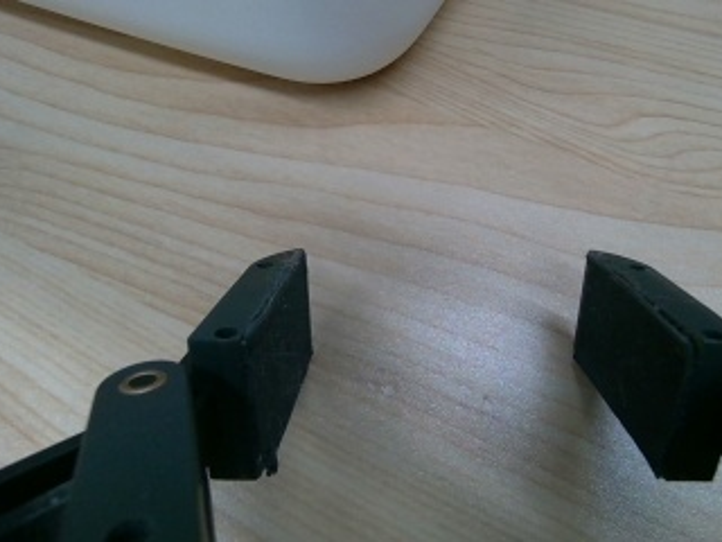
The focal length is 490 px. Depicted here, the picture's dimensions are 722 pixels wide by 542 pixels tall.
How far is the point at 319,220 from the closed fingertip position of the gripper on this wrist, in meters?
0.037

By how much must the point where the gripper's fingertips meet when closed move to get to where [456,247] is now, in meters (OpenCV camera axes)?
(0.004, -0.012, 0.006)

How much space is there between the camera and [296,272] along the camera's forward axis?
3.21 inches

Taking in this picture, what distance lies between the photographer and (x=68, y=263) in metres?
0.124

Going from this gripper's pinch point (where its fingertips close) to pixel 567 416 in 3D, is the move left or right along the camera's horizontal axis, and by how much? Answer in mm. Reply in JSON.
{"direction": "right", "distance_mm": 23}

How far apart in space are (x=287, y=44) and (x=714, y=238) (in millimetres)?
118

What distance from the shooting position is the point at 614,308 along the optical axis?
0.262 ft

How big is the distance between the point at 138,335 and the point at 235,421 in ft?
0.198

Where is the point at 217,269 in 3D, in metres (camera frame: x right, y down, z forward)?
(-0.034, 0.000, 0.120)

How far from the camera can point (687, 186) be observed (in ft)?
0.398

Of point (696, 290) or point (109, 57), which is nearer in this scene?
point (696, 290)

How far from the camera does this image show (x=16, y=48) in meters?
0.165

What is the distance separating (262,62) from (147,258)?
6.0 centimetres

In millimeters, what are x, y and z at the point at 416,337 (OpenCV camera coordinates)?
(12, 15, 107)

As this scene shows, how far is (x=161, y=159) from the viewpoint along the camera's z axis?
138mm

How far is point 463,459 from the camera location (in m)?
0.094

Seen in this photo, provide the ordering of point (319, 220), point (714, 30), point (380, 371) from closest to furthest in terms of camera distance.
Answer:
point (380, 371) < point (319, 220) < point (714, 30)

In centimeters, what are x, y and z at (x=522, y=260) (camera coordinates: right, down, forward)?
(3.9, -0.2, 11.4)

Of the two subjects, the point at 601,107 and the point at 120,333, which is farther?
the point at 601,107

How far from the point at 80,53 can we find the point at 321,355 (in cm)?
13.1

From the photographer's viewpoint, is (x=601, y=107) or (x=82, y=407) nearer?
(x=82, y=407)

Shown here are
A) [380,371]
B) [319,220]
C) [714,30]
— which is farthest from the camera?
[714,30]

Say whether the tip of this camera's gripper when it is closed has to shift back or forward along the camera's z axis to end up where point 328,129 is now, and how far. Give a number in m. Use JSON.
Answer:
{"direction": "forward", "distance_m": 0.028}

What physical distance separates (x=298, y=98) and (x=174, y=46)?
0.123 ft

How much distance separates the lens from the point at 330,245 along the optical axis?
0.120m

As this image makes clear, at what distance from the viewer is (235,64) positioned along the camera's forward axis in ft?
0.467
